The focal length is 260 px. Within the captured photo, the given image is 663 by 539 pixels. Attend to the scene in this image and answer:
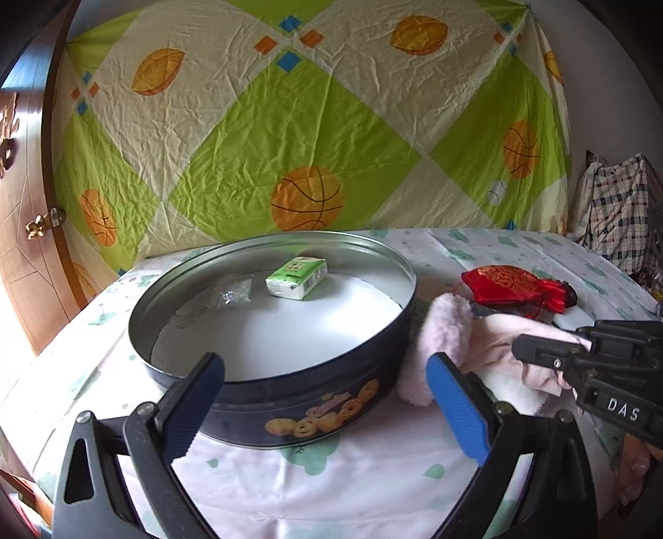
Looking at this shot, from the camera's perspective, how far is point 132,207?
44.9 centimetres

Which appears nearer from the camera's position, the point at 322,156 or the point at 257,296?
the point at 257,296

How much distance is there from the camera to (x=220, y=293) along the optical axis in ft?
0.927

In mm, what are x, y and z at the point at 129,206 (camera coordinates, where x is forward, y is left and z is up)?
(446, 460, 182)

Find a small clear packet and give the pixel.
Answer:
[232,292]

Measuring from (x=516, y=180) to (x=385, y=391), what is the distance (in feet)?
2.040

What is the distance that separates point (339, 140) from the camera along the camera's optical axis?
421 mm

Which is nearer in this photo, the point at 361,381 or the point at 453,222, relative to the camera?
the point at 361,381

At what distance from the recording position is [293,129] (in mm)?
406

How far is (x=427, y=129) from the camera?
41.1 cm

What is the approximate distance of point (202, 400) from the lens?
85mm

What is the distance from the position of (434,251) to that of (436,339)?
31.6 centimetres

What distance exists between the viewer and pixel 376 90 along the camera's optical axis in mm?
371

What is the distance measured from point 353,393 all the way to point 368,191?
43.2 cm

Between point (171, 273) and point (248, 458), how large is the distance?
225 mm

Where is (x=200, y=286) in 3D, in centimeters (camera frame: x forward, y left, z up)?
(30.6, 16.3, -0.4)

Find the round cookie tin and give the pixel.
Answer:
[290,398]

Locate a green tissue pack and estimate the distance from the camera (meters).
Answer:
(296, 278), 0.287 meters

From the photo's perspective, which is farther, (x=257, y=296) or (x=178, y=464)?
(x=257, y=296)

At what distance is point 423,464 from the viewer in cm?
11.8
